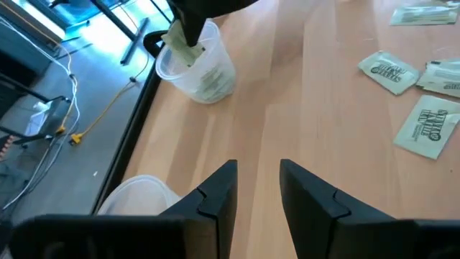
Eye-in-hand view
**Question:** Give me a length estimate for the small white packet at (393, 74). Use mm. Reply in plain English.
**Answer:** The longest visible dimension of the small white packet at (393, 74) is 60 mm.

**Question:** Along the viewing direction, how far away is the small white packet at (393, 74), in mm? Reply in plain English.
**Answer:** The range from the camera to the small white packet at (393, 74) is 259 mm.

